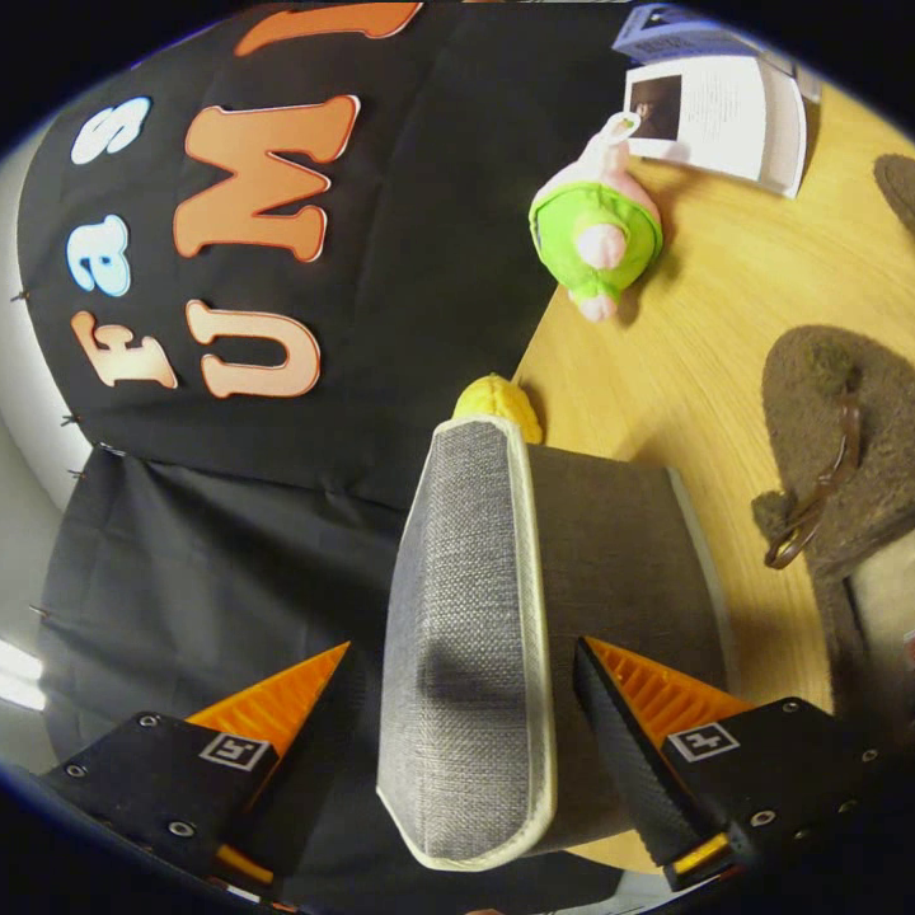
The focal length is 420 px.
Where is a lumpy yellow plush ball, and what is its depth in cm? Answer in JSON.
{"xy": [492, 398], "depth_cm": 50.1}
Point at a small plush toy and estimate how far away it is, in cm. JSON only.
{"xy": [594, 214], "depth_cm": 23.7}
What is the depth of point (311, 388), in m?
0.838
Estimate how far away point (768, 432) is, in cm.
18.3
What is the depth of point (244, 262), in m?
0.567
